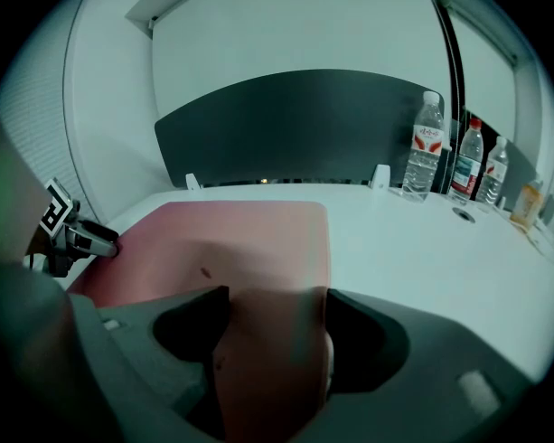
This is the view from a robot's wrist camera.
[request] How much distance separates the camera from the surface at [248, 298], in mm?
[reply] That's 112 millimetres.
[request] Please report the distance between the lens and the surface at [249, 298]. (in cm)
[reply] The surface at [249, 298] sits about 11.1 centimetres away.
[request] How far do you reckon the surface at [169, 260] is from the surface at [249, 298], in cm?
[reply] About 13.3 centimetres.
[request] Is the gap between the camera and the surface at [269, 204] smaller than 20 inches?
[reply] Yes.
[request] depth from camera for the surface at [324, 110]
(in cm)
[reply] I'd estimate 22.3 centimetres.
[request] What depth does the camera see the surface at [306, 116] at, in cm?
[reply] Roughly 23.8 centimetres.
